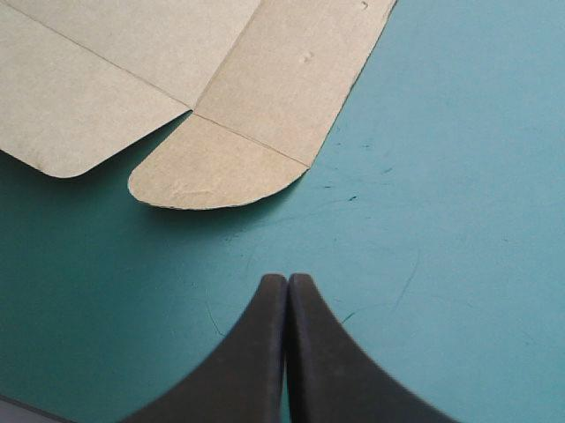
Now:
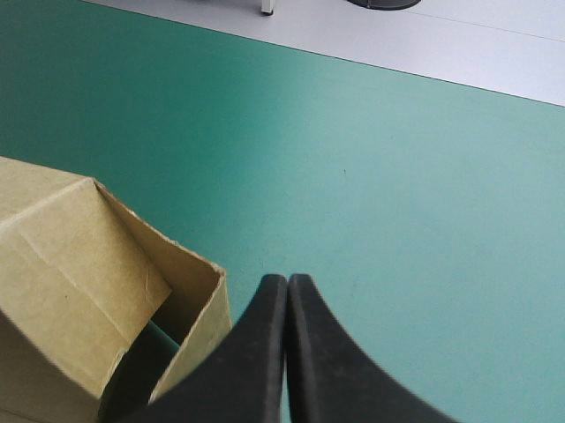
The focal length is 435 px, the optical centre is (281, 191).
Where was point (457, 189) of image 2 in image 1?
out of view
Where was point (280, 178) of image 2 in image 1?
out of view
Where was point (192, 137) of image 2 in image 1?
out of view
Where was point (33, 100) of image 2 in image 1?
out of view
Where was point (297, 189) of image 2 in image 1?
out of view
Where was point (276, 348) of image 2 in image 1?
on the gripper
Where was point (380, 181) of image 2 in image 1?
out of view
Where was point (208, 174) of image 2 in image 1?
out of view
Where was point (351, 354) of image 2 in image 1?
on the gripper
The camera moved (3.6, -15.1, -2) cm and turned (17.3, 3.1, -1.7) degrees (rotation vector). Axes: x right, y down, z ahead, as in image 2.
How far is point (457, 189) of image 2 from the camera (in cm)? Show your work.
In image 1: out of view, so can't triangulate
Depth ≈ 51.1 cm
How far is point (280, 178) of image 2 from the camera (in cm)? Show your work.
In image 1: out of view, so can't triangulate
Depth ≈ 51.2 cm
